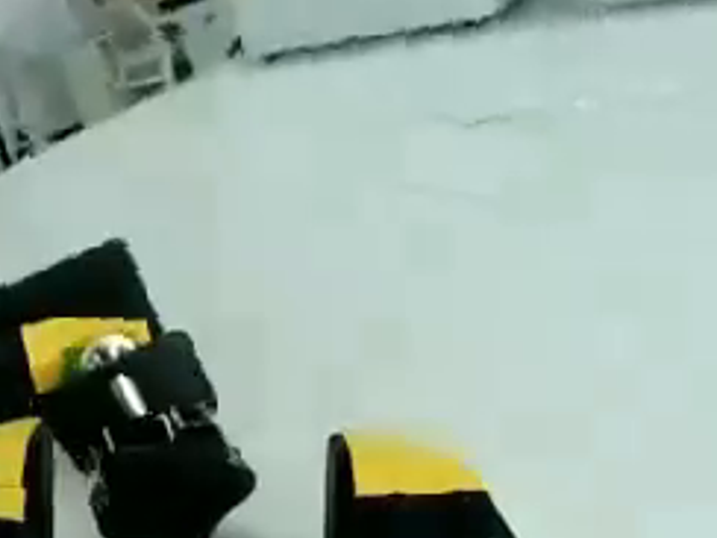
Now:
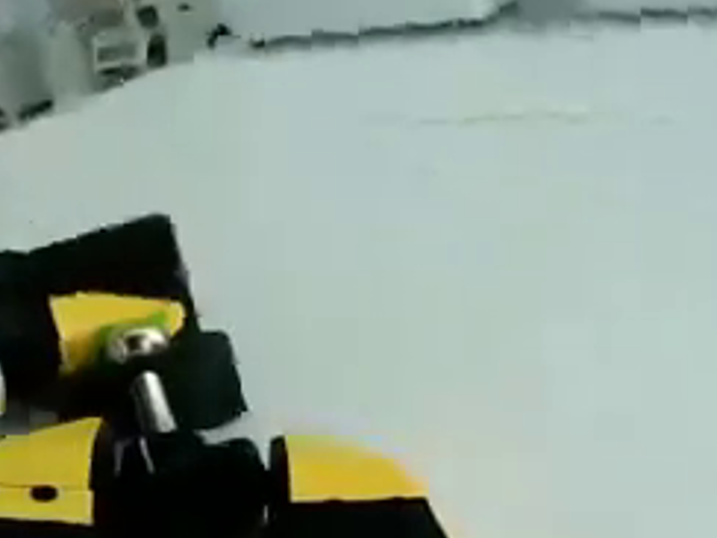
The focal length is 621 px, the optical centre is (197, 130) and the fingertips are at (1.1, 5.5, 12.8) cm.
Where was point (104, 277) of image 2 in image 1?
[68, 303]
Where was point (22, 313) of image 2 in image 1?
out of view
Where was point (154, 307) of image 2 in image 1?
[113, 326]
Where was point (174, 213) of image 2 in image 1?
[140, 237]
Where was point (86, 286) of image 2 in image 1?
[53, 312]
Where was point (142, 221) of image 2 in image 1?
[100, 249]
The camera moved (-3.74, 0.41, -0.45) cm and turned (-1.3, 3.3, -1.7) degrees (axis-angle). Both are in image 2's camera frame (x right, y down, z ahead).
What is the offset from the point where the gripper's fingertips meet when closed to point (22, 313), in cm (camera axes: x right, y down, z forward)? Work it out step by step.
In image 1: out of view, so can't triangulate
Depth ≈ 18.4 cm
Right of the camera ≈ -5.5 cm
Down from the camera ≈ 5.7 cm
From the fingertips = (right, down, depth) − fingertips = (-5.5, 5.7, 18.4) − (1.1, 5.5, 12.8) = (-6.6, 0.2, 5.6) cm
Would the fingertips close on that exact spot? no
